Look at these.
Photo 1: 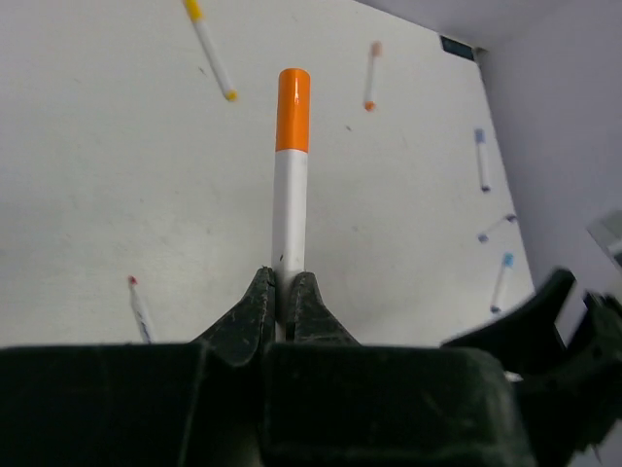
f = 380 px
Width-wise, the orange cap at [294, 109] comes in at 0.012m.
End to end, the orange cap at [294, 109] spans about 0.030m.
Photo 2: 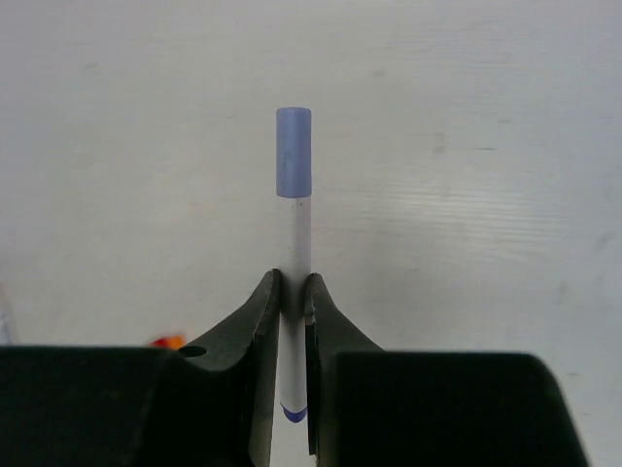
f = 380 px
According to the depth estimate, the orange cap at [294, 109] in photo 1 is 0.139m from the camera.
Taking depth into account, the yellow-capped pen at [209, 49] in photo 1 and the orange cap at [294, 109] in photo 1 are 0.346m apart.
